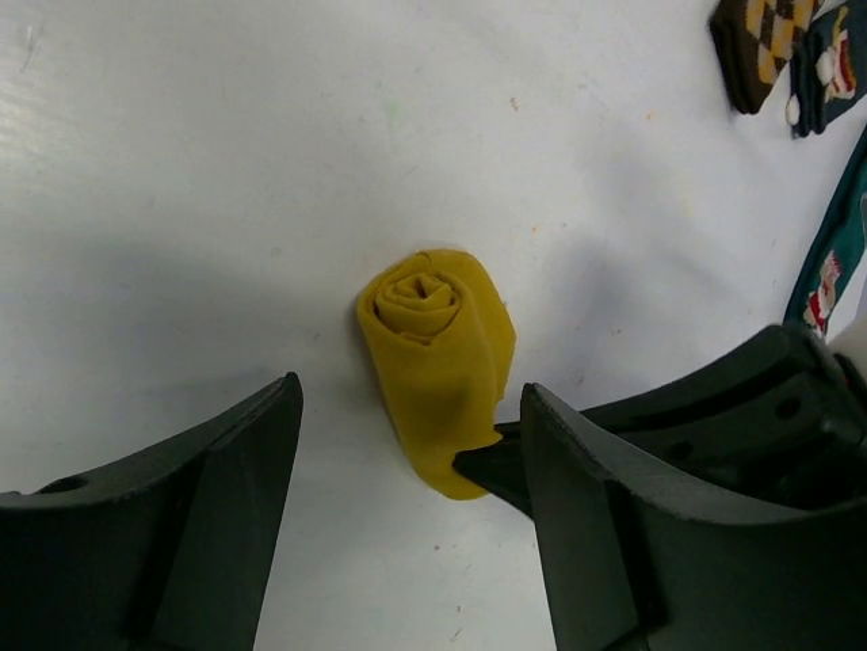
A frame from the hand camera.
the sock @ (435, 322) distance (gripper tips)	41 mm
